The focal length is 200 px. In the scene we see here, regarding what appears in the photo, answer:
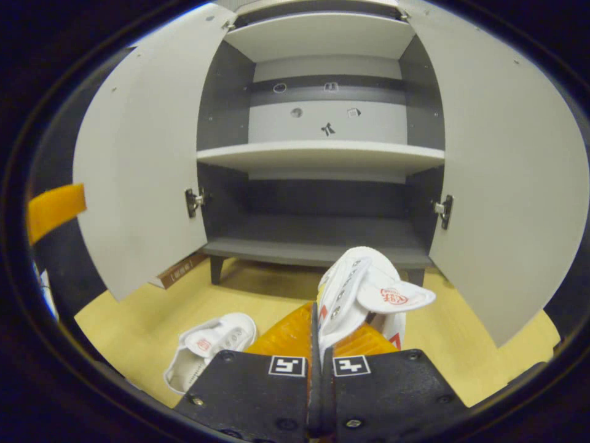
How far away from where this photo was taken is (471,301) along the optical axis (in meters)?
0.146

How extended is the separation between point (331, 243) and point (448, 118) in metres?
0.341

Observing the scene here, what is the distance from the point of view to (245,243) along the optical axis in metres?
0.390

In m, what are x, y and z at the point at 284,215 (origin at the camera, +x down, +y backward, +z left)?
(-0.019, -0.574, 0.030)

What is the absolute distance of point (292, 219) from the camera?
537mm

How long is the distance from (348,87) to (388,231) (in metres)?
0.496

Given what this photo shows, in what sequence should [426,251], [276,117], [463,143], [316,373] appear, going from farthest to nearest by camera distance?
[276,117], [426,251], [463,143], [316,373]

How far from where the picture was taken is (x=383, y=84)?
0.417 metres

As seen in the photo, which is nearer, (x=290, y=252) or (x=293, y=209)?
(x=290, y=252)

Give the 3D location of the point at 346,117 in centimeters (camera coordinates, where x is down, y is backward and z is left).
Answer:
(-34.7, -48.7, -14.1)

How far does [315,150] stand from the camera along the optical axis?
0.295 m

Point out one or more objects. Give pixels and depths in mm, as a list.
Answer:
- shoe cabinet (316,236): 413 mm
- white shoe (365,289): 119 mm

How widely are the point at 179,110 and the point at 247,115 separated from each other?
319mm

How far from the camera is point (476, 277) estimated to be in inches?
5.87

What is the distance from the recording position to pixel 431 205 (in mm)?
308

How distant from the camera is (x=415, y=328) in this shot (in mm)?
255

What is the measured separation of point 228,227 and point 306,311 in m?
0.400

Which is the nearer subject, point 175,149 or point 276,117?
point 175,149
